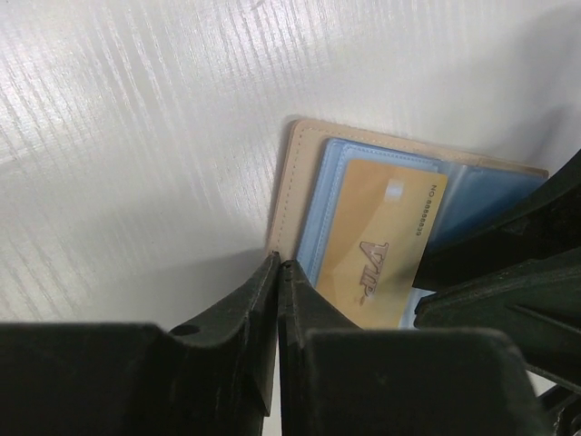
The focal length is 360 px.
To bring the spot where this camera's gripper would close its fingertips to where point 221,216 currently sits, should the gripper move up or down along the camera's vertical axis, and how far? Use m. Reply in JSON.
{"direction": "up", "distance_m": 0.021}

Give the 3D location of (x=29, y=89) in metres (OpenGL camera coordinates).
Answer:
(-0.078, 0.040, -0.105)

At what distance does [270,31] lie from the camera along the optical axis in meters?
0.125

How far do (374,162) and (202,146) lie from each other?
0.070 m

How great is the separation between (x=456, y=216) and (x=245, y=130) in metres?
0.114

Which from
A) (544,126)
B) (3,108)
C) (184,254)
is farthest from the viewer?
(544,126)

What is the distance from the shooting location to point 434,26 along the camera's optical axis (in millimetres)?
148

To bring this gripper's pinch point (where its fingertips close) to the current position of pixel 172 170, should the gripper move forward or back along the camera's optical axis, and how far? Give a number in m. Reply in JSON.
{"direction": "back", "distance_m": 0.022}

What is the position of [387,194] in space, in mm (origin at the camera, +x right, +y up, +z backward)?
(41, 12, -156)

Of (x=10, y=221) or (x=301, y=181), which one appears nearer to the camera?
(x=10, y=221)

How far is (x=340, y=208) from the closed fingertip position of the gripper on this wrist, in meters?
0.036

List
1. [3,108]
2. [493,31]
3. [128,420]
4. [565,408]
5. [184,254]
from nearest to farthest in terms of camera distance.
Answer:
1. [128,420]
2. [3,108]
3. [184,254]
4. [493,31]
5. [565,408]

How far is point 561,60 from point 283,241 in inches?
6.76

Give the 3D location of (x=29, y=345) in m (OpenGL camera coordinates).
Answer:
(-0.024, -0.011, -0.032)

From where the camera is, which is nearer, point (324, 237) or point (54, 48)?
point (54, 48)

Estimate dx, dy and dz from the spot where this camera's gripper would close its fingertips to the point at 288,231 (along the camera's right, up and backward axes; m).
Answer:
(0.004, 0.015, -0.002)

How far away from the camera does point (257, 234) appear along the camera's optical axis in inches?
5.83

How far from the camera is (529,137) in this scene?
0.625 feet

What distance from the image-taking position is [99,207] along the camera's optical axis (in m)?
0.122

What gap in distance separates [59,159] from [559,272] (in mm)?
177

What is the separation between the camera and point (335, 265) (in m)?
0.159

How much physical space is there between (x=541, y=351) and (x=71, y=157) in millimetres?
191

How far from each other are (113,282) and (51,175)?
0.043 meters

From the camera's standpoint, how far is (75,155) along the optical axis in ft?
0.376

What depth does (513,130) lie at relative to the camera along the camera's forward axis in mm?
184

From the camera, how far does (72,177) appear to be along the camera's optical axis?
0.381 ft
